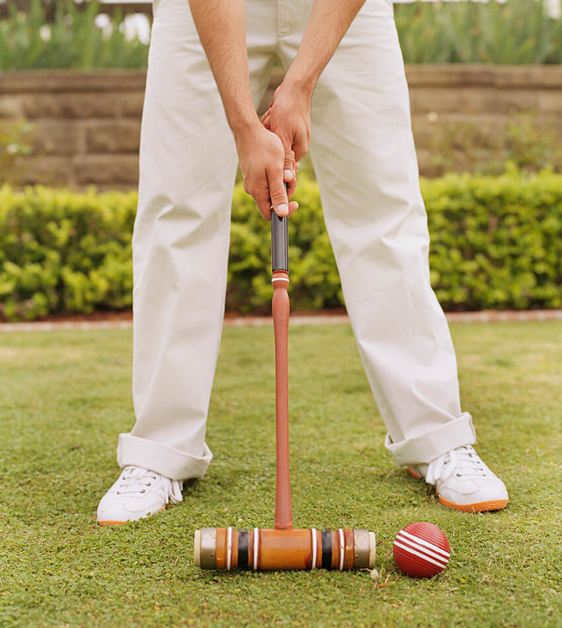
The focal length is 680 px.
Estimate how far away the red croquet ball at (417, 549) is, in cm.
122.7
